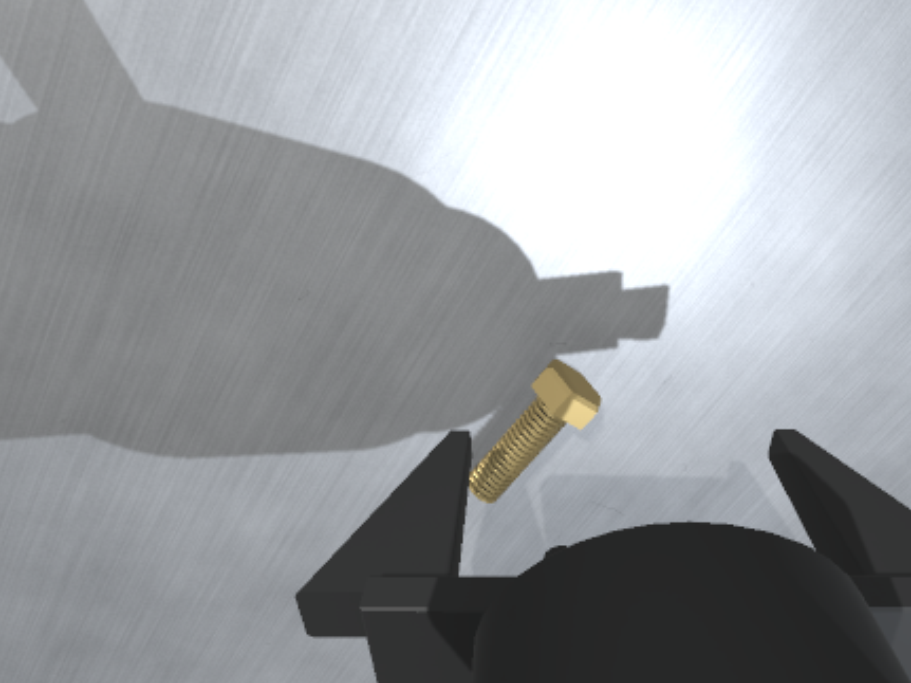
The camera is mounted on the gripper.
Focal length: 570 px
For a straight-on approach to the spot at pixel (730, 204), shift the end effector 1.3 in to the right and 1.7 in up.
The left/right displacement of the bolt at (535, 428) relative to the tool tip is 0.8 in to the left.
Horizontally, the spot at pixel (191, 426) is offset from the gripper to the left.
